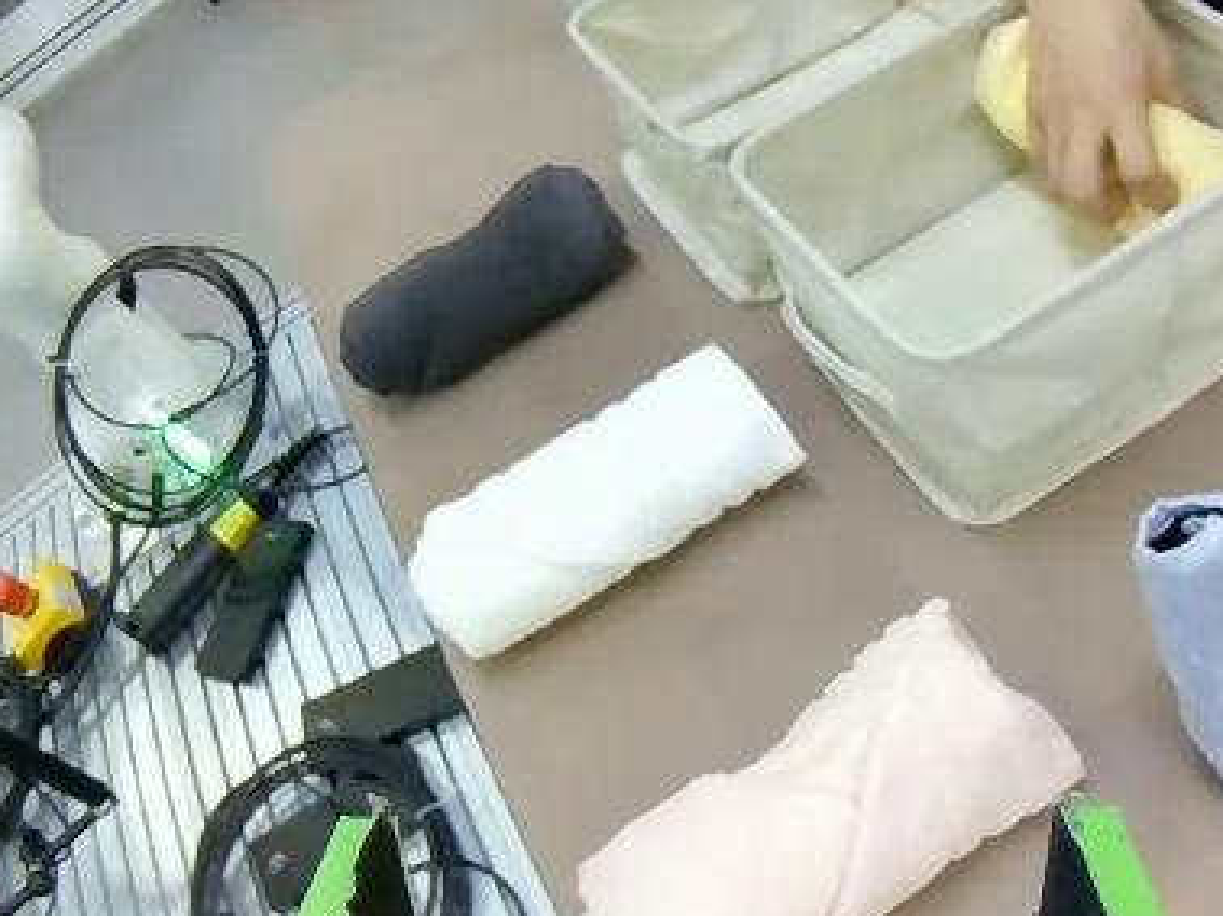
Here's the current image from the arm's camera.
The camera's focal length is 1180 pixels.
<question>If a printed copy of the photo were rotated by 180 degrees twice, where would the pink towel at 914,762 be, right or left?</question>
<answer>right</answer>
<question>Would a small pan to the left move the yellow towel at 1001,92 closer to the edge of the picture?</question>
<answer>yes</answer>
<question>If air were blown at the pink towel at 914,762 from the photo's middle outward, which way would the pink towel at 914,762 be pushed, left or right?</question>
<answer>right</answer>
